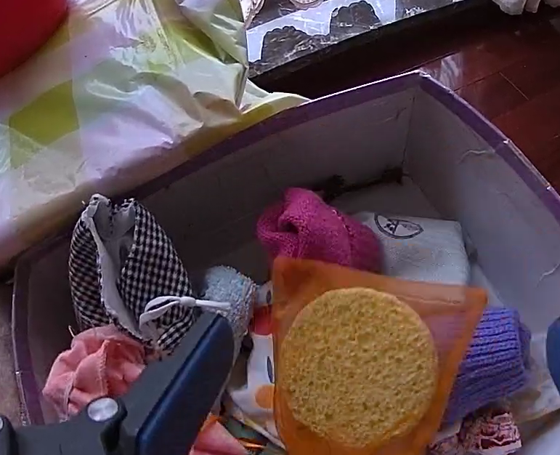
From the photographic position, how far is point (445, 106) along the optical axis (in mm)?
268

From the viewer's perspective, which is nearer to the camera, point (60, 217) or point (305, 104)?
point (60, 217)

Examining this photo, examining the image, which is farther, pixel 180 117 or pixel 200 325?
pixel 180 117

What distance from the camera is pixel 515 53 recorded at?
1.09 m

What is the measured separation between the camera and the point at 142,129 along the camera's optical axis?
0.24 metres

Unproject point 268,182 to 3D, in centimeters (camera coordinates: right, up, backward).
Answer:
(-0.8, 3.1, -31.0)

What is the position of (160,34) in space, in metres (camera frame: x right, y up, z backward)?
(-0.088, 0.127, -0.280)

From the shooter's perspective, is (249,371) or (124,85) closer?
(249,371)

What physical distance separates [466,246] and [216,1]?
0.831 feet

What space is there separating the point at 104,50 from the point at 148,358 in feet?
0.69

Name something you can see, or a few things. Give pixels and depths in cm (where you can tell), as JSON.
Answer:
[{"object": "box", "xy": [529, 196], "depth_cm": 23.6}, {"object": "sheer orange organza pouch", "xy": [376, 400]}, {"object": "purple ribbed knit", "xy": [489, 355], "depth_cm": 21.4}, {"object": "black-and-white checked drawstring bag", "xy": [123, 270], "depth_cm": 22.5}, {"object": "magenta towel", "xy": [319, 225], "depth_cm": 23.7}]

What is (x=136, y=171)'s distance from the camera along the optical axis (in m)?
0.24

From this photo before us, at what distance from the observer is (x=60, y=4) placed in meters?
0.32

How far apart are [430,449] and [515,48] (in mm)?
1239

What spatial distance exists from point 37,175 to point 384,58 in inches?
42.51

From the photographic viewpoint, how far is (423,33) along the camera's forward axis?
3.744ft

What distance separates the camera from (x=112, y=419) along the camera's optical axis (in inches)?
3.00

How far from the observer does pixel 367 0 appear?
111.4cm
